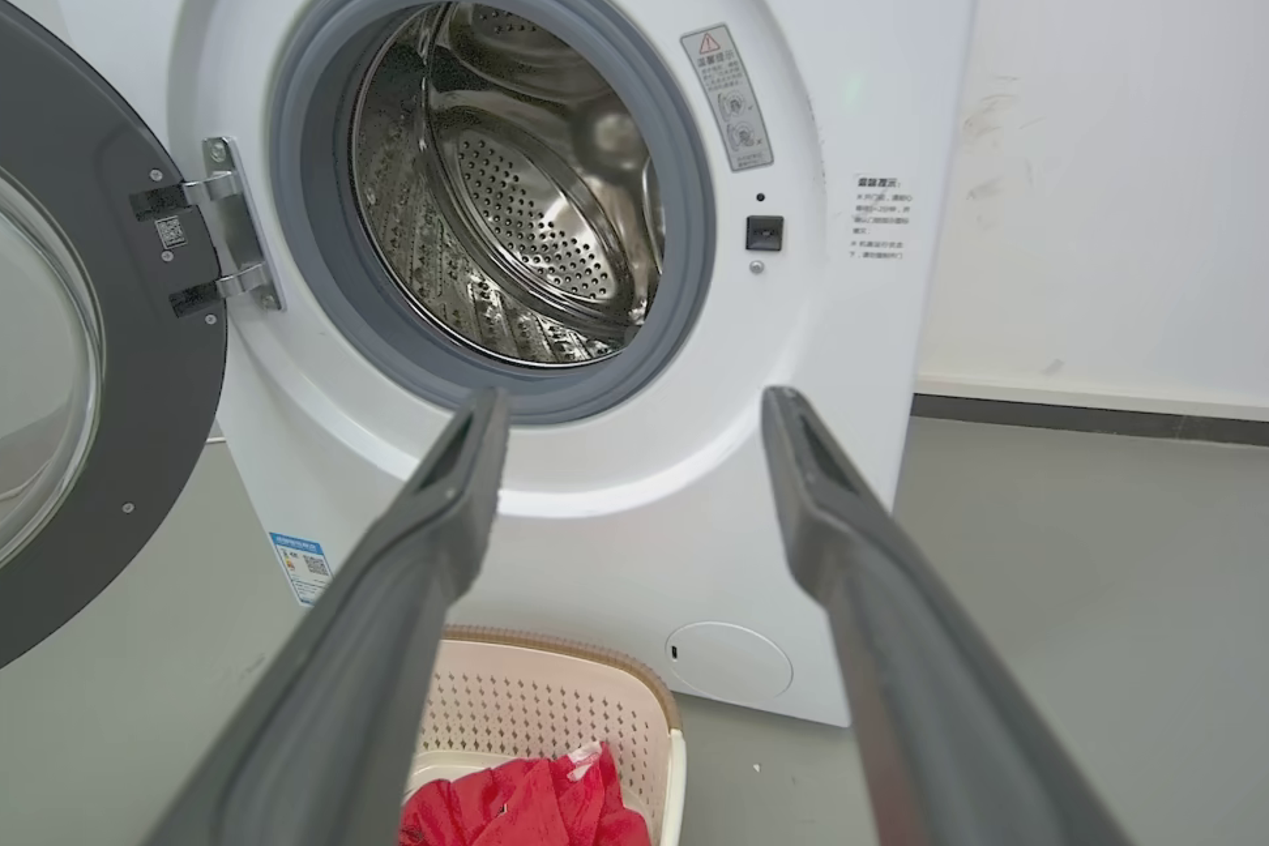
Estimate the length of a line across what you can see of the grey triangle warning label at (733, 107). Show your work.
Actual span: about 8.1 cm
Edge pixels: (703, 30), (757, 166)
Span in pixels = sqrt((757 - 703)^2 + (166 - 30)^2) = 146 px
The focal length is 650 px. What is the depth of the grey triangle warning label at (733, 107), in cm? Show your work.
Distance from the camera = focal length * actual span / span in pixels = 650 * 8.1 / 146 = 36.1 cm
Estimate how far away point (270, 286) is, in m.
0.539
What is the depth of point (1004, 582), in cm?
75.3
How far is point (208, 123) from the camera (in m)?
0.483
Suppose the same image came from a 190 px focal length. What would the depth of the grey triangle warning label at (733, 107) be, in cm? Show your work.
Distance from the camera = focal length * actual span / span in pixels = 190 * 8.1 / 146 = 10.5 cm
